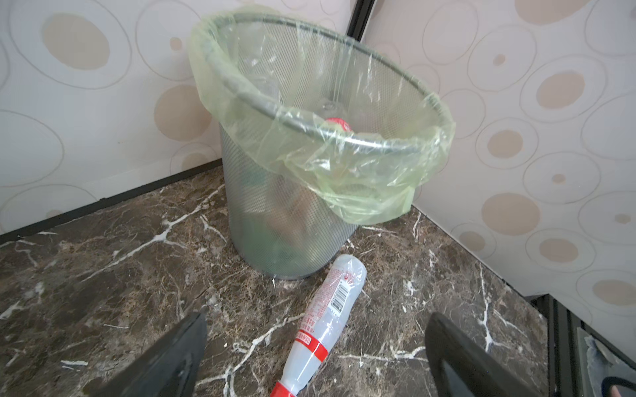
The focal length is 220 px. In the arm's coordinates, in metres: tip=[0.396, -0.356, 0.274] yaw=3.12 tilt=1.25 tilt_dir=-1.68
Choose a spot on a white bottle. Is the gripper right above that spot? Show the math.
White bottle: pixel (328, 312)
Where the gripper would land: (257, 395)
Gap right in the picture ~ 0.077 m
Gap up in the picture ~ 0.081 m
Picture right, in the arm's axes = (cos(yaw), sin(yaw)) = (cos(3.12), sin(3.12)) = (-1.000, 0.022)
Picture up, in the arm's axes = (-sin(yaw), cos(yaw)) = (-0.022, -1.000)
Move = gap right * picture right + gap up * picture up = 0.077 * (-1.000, 0.022) + 0.081 * (-0.022, -1.000) = (-0.079, -0.079) m
New position = tip + move = (0.396, -0.356) + (-0.079, -0.079) = (0.317, -0.435) m
Length of the move = sqrt((-0.079)**2 + (-0.079)**2) = 0.112 m
Lined up (within 0.02 m)? 0.112 >= 0.02, so no
